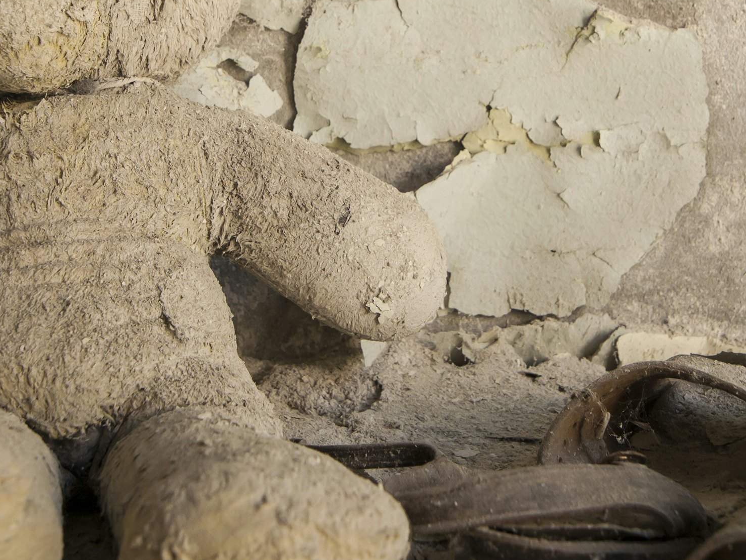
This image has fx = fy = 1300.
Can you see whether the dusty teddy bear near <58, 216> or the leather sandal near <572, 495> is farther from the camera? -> dusty teddy bear
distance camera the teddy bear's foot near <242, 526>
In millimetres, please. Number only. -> 357
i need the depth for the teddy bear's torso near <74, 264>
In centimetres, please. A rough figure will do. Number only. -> 47
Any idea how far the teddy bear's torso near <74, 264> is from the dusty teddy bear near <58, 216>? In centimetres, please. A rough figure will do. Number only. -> 2
